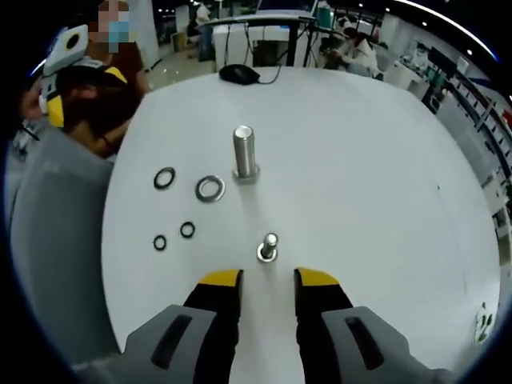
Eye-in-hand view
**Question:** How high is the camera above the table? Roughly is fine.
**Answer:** ~17 centimetres.

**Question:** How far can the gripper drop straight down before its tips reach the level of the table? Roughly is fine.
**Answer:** ~3 centimetres.

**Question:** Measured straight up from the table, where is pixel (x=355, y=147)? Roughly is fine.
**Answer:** ~0 centimetres.

